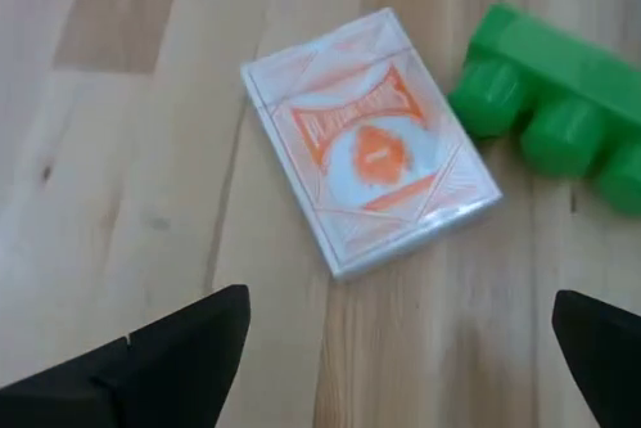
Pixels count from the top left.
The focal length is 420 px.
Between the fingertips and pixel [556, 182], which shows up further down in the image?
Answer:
the fingertips
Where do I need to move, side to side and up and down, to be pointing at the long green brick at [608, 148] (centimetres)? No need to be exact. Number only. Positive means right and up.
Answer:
8, 3
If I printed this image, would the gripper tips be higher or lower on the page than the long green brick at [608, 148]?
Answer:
lower
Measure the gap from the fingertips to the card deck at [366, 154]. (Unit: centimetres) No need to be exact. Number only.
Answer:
6
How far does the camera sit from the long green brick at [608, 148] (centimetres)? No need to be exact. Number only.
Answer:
15
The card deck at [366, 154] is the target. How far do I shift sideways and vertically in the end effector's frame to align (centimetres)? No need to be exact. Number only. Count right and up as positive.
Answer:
-1, 3
